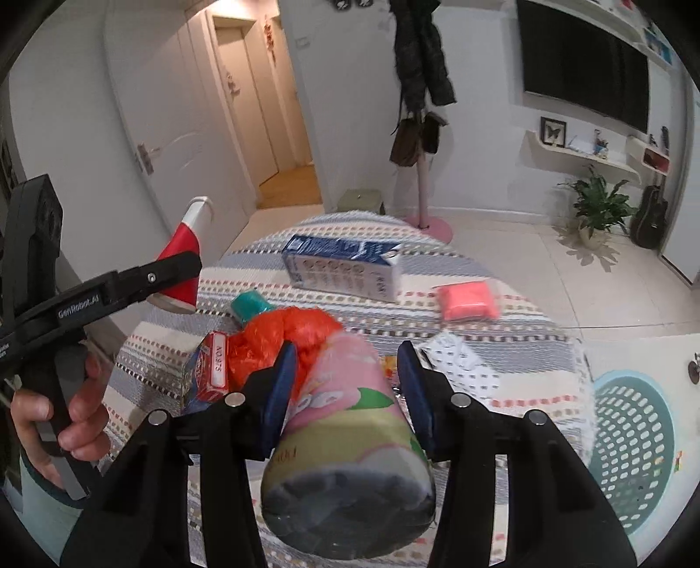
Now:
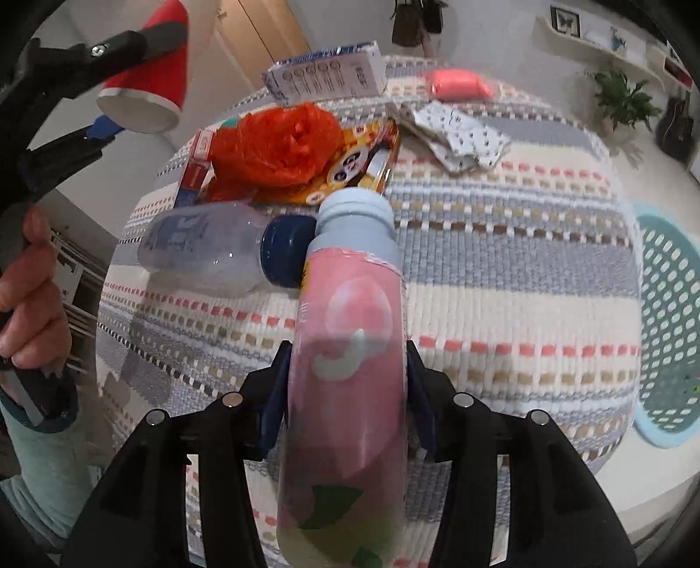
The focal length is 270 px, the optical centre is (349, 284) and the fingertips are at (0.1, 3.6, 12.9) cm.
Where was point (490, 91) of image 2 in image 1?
[494, 310]
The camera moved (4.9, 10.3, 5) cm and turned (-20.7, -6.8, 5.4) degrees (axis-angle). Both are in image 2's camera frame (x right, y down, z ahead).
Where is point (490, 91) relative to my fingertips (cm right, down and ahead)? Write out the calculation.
Match in image 1: (494, 310)
Lens distortion: too large to triangulate
Estimated depth: about 17.3 cm
Right of the camera: about 12.8 cm
Down from the camera: about -17.5 cm
From the fingertips = (right, down, depth) - fingertips = (12.8, -17.5, 17.3) - (0.1, 3.6, 12.9) = (12.7, -21.1, 4.4) cm
Would closing now pinch that exact spot? no
